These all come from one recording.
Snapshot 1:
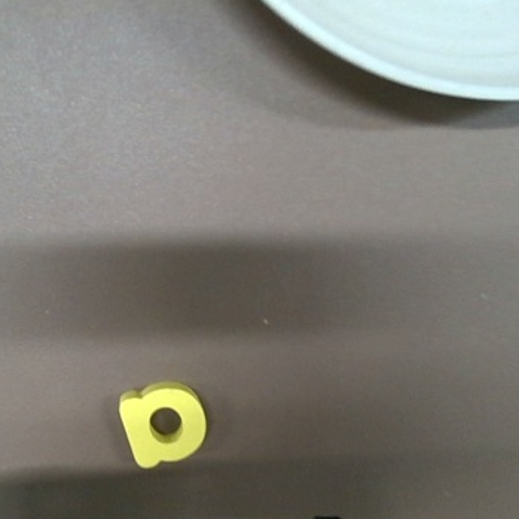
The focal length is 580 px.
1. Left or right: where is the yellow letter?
Left.
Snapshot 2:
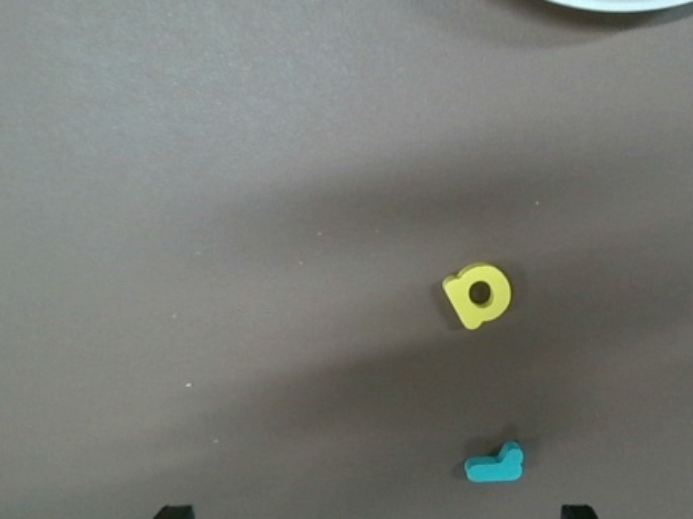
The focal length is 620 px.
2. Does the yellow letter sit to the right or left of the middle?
Right.
